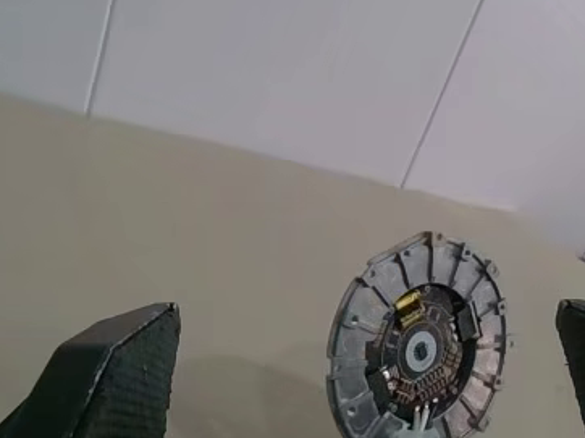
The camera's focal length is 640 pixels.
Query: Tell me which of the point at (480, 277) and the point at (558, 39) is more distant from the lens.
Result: point at (558, 39)
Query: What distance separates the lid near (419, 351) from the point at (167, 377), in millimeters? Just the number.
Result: 153
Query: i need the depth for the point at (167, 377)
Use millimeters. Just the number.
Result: 101
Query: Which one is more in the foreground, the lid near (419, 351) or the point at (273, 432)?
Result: lid near (419, 351)
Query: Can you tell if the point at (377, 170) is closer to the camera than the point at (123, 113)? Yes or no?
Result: no
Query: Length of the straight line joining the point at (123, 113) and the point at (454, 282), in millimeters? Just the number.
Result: 481
